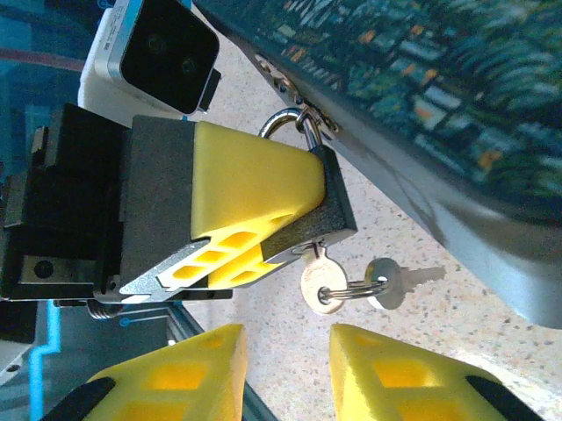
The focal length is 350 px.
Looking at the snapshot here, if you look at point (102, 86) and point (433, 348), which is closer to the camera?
point (102, 86)

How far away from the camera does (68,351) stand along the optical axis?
0.634 metres

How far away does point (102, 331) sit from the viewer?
66.0 centimetres

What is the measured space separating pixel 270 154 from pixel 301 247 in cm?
3.0

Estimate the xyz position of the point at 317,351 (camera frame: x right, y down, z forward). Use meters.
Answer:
(0.029, 0.114, 0.284)

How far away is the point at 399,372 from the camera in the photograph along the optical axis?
0.071 metres

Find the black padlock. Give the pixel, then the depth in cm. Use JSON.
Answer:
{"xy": [333, 210], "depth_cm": 9.7}

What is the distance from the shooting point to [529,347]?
0.152 metres

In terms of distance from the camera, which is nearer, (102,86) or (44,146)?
(44,146)

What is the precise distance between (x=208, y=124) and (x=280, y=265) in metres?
0.063

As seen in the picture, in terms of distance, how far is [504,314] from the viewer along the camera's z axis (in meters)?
0.161

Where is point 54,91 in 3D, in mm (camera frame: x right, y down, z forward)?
(-392, -211, 584)

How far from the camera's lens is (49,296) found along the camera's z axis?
116mm

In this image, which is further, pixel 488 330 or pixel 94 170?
pixel 488 330

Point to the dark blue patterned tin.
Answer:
(421, 78)

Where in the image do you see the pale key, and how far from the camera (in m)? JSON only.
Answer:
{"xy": [322, 282], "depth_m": 0.100}

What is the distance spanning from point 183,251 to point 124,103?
9.2cm

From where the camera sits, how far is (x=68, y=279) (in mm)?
118

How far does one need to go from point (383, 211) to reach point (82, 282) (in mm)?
173

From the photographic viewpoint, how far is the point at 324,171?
101 mm
